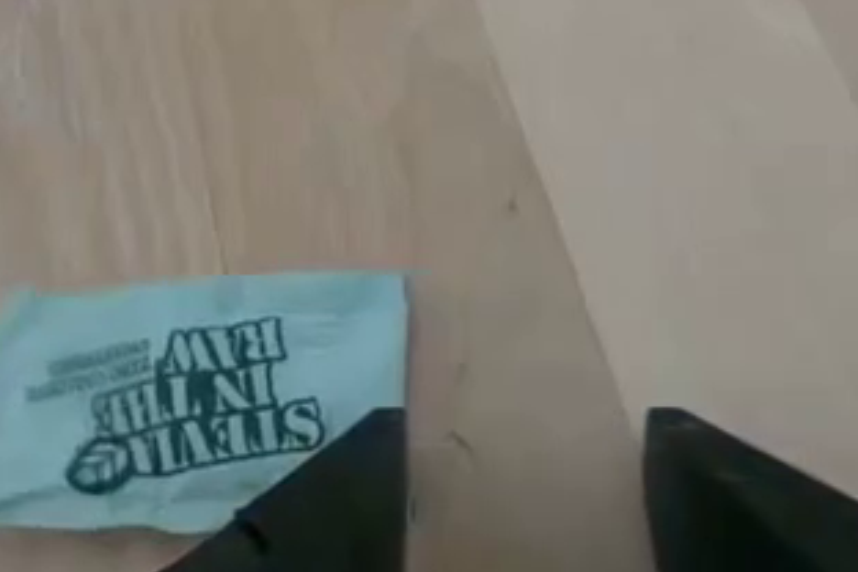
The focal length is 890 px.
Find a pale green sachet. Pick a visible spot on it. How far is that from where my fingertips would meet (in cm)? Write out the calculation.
Where the fingertips would meet: at (523, 442), depth ≈ 10.9 cm
Pale green sachet: at (166, 391), depth ≈ 11.6 cm
Forward = object depth - fingertip depth = 11.6 - 10.9 = 0.7 cm
Right of the fingertips ≈ -4.6 cm
Down from the fingertips ≈ -0.5 cm
Straight-line distance = √(forward² + right² + down²) = √(0.7² + (-4.6)² + (-0.5)²) = 4.7 cm
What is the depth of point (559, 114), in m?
0.128
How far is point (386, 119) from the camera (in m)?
0.131
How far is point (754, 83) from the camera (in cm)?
12.6
